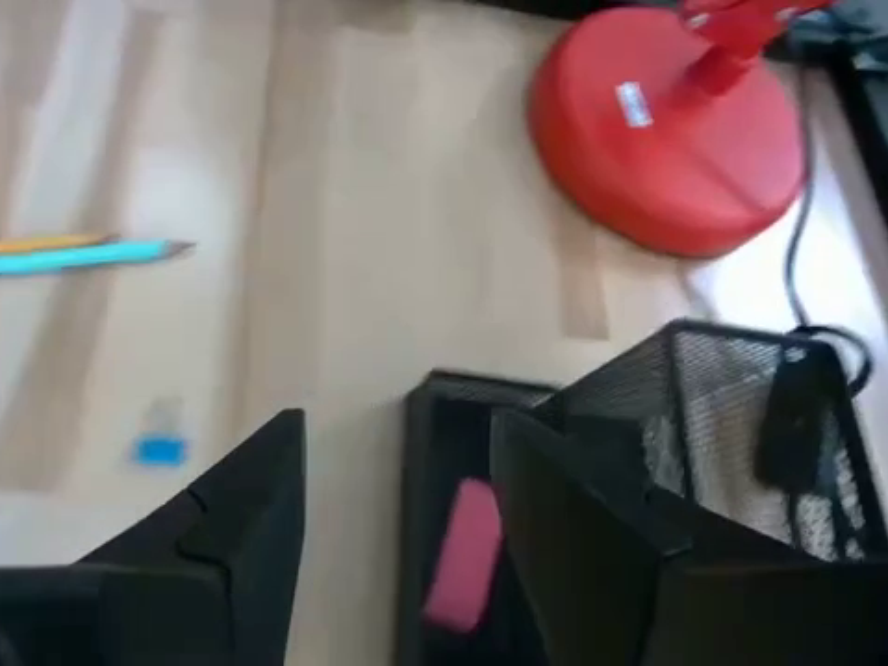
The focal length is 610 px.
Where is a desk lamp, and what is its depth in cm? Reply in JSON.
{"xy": [673, 121], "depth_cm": 29.8}
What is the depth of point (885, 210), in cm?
34.1
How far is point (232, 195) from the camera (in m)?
0.269
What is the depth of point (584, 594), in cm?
7.4
